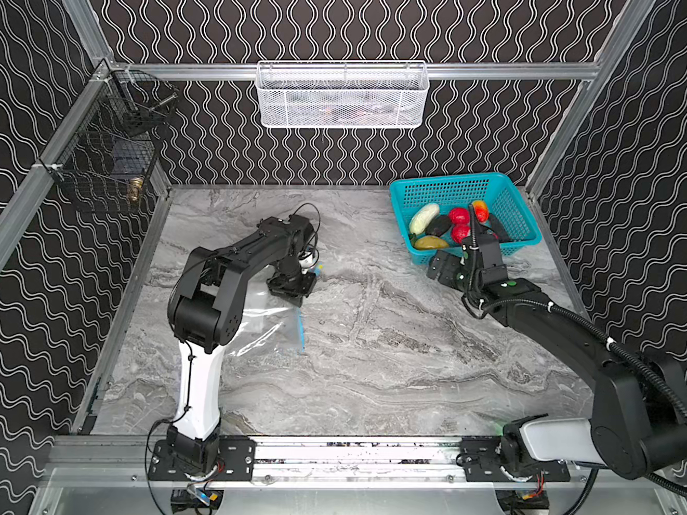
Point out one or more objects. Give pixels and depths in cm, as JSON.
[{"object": "dark toy eggplant", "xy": [438, 226], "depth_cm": 108.2}]
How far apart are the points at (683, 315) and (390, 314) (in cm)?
56.0
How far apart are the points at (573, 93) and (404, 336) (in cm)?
76.8
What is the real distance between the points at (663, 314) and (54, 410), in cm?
122.2
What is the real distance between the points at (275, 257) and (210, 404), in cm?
26.7
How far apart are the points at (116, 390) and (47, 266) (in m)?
0.306
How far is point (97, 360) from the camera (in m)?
0.937
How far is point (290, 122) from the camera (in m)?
0.925
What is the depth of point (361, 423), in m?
0.807
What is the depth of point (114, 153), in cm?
92.6
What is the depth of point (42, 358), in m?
0.742
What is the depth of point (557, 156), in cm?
113.0
